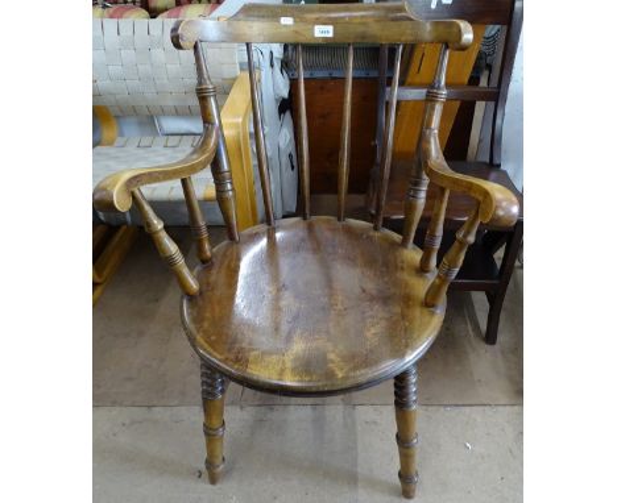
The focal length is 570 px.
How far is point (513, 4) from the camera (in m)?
1.343
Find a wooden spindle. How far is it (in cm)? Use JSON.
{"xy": [419, 161], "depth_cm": 110.6}
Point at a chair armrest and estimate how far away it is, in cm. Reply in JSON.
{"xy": [154, 174], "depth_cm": 95.6}
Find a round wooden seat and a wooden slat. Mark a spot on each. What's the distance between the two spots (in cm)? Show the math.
Round wooden seat: pixel (311, 307), depth ≈ 107.3 cm
Wooden slat: pixel (323, 33), depth ≈ 113.8 cm
Offset across the image ≈ 53.9 cm
Depth offset = 113.8 − 107.3 = 6.5 cm
Straight-line distance = √(offset across the image² + depth offset²) = √(53.9² + 6.5²) = 54.3 cm
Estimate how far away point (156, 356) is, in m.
1.604
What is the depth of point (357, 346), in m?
0.992
